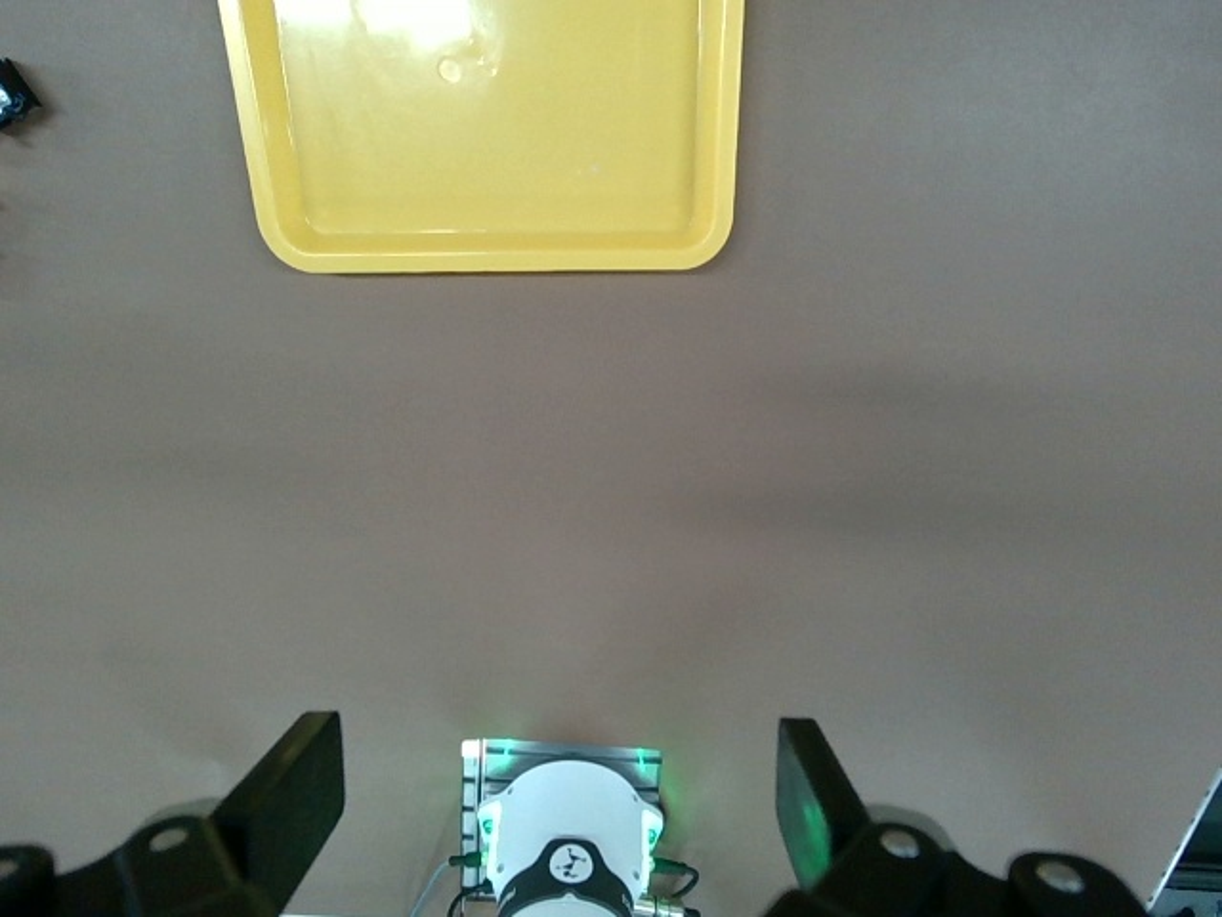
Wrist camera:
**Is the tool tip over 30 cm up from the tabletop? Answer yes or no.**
yes

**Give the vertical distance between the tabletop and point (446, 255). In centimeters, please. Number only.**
1.9

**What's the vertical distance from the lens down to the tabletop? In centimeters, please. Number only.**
57.2

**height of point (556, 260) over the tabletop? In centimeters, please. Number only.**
2.2

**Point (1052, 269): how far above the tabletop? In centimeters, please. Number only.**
0.0

